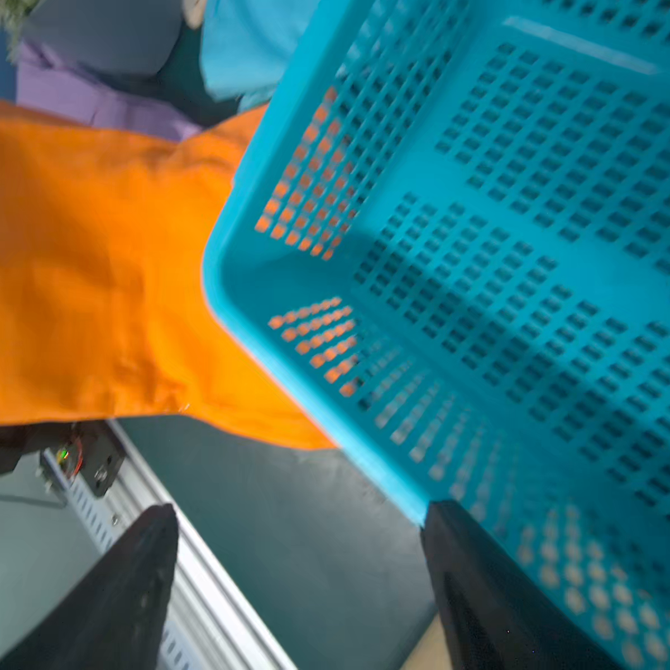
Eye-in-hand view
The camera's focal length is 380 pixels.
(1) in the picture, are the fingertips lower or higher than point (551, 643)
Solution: In the picture, the fingertips appear higher than point (551, 643).
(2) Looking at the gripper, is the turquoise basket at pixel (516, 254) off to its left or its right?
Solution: Relative to the end effector, the turquoise basket at pixel (516, 254) falls on the right.
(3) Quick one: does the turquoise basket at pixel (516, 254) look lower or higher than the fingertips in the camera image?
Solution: In the camera image, the turquoise basket at pixel (516, 254) appears higher than the fingertips.
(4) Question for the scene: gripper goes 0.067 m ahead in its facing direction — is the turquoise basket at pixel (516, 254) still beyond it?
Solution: yep
